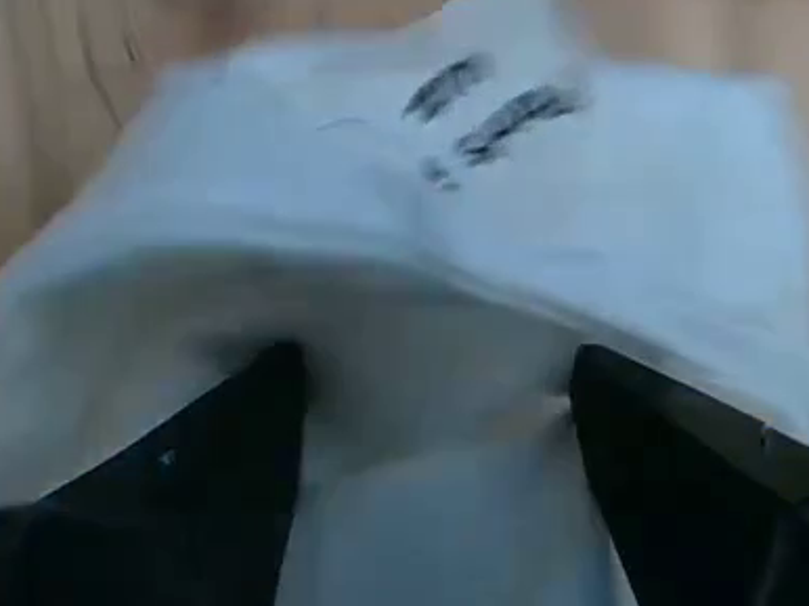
**Work out how much the end effector should move sideways and vertically to point at the white garment at 265,225.**
left 2.5 cm, up 3.0 cm

**How much distance separates the camera from the white garment at 265,225?**
8.3 cm

